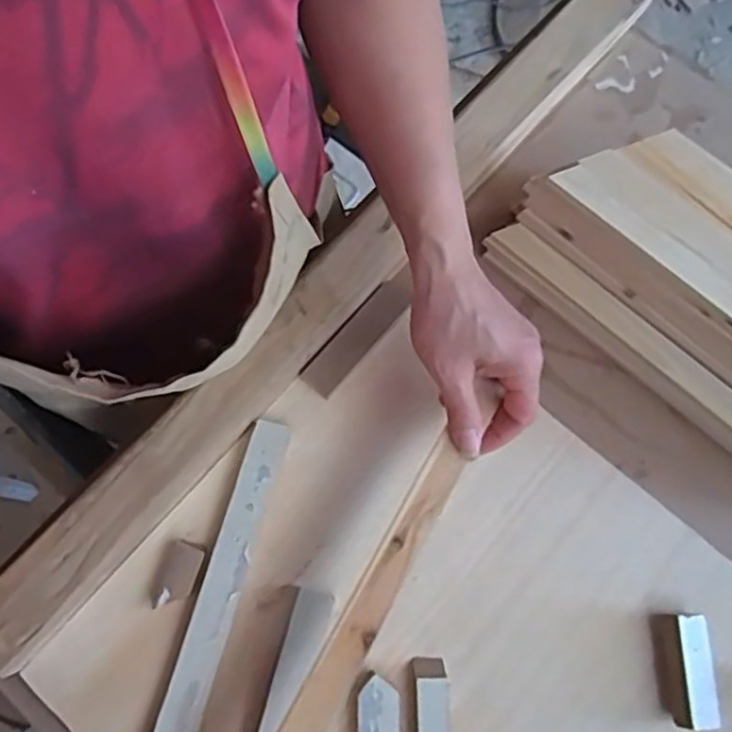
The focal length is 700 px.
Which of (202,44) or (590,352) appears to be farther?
(590,352)

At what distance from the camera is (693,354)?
0.59 m

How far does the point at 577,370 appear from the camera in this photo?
631 mm

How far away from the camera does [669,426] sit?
61.9 centimetres

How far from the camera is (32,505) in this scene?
4.679 ft

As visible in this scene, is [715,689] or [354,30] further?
[715,689]

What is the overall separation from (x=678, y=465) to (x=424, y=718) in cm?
29.3

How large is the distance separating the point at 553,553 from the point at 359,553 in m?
0.15

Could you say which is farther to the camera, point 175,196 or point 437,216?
point 437,216

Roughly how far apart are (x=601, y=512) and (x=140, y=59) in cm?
49.3

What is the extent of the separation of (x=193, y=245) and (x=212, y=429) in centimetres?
23.6

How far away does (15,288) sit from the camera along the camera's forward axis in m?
0.30

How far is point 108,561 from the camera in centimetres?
51.8

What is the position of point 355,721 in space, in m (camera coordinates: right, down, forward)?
(-0.009, 0.254, 0.514)

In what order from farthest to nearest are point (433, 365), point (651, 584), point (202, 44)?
point (651, 584) > point (433, 365) > point (202, 44)

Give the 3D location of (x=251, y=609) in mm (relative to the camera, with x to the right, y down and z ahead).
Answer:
(-89, 186, 539)

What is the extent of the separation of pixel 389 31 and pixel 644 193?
243 millimetres

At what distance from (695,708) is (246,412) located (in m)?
0.39

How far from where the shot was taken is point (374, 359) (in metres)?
0.63

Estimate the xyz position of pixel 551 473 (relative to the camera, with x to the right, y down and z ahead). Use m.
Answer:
(0.149, 0.087, 0.589)

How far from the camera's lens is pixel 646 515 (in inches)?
22.99

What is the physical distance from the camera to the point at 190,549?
21.19 inches

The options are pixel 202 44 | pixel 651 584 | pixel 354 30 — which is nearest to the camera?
pixel 202 44
